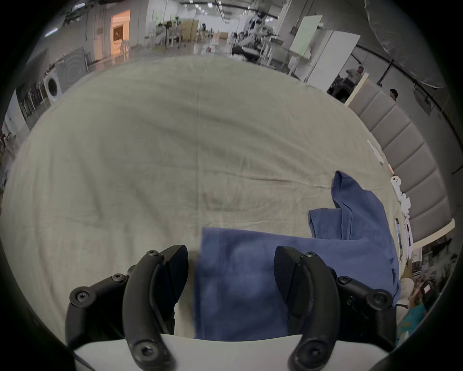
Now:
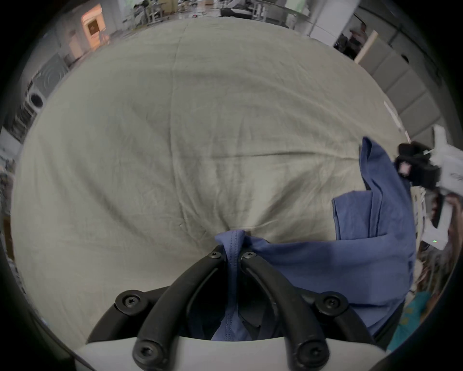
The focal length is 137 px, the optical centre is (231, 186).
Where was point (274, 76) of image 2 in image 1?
[269, 125]
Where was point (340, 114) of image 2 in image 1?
[316, 154]
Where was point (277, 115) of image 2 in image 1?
[268, 154]
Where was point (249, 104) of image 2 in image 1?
[250, 146]
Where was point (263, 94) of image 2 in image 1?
[260, 139]
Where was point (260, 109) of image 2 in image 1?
[256, 150]
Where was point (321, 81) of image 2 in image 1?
[306, 128]
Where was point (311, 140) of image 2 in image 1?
[289, 172]
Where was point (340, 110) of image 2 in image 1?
[317, 151]
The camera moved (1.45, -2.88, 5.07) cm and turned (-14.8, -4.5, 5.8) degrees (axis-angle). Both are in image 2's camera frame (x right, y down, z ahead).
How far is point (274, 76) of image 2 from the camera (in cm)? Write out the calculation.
Match in image 1: (269, 125)
Lens distortion: too large to triangulate
Depth: about 13.6 cm
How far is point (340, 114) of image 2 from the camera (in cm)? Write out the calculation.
Match in image 1: (316, 154)
Lens distortion: too large to triangulate
Depth: about 14.0 cm
